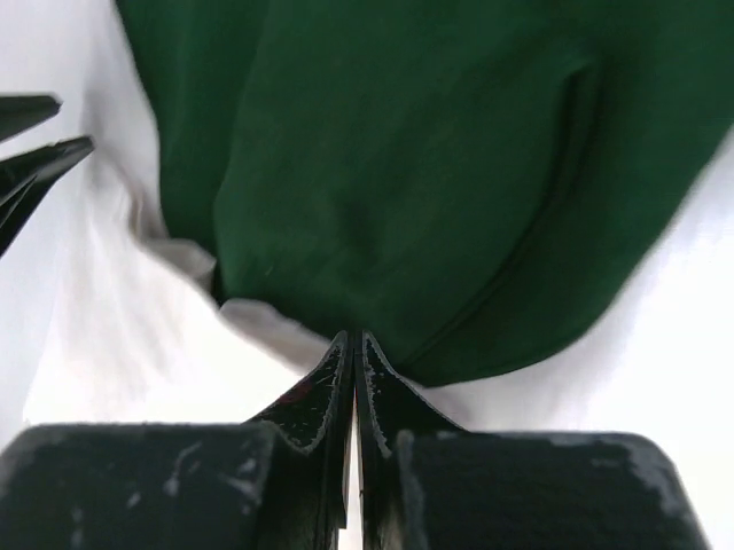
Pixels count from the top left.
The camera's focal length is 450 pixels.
The distance from pixel (599, 112) to the green sleeve @ (401, 172) is 6.5 centimetres.
The z-distance from the camera to pixel (599, 112) is 13.0 centimetres.
The distance between the lens and pixel (169, 211) is 22.7 centimetres.
Taking depth into account, pixel (720, 138) and pixel (692, 259) are 3.4 centimetres apart.
Measured from the camera, the green sleeve @ (401, 172) is 16.2 centimetres away.
Ranking pixel (123, 298) and pixel (672, 312) by depth, the farther comes out as pixel (123, 298).
The camera sees pixel (692, 259) at a depth of 13.0 centimetres.
Pixel (720, 138) has a depth from the camera of 11.7 centimetres.
